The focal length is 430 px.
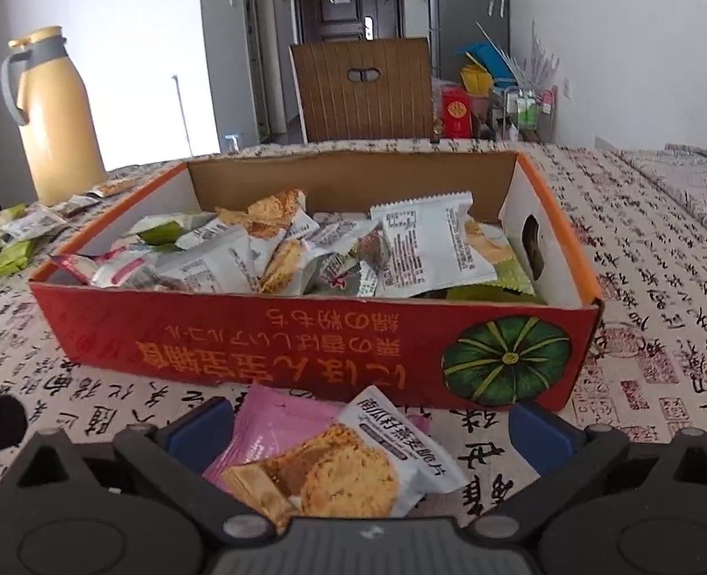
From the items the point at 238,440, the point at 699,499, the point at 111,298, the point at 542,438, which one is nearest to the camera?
the point at 699,499

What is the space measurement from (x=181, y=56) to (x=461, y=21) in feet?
6.29

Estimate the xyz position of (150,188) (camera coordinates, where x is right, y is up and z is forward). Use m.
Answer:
(-0.185, 0.091, 0.353)

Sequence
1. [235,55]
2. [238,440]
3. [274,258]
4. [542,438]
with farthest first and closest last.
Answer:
[235,55]
[274,258]
[238,440]
[542,438]

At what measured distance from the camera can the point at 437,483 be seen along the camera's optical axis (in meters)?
0.15

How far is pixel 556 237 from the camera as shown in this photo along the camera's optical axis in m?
0.23

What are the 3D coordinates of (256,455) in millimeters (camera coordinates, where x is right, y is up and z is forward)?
(-42, -72, 171)

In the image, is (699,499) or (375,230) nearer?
(699,499)

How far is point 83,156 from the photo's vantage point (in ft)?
1.99

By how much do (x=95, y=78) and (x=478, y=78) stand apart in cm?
268.3

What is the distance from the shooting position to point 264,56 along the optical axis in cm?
357.4

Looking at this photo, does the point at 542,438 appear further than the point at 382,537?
Yes

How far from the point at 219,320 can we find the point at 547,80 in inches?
86.91

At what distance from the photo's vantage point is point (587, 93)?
1.39m

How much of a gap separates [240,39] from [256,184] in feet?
10.55

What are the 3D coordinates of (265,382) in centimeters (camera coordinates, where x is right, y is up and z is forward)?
(-4.7, -5.1, 22.3)

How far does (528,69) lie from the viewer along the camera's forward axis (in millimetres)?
2140

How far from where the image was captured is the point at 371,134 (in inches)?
46.38

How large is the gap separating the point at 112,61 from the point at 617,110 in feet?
10.00

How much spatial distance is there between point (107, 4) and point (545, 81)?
2.88m

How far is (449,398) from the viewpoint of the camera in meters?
0.21

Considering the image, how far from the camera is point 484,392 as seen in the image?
0.20 m

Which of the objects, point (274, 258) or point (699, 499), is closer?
point (699, 499)
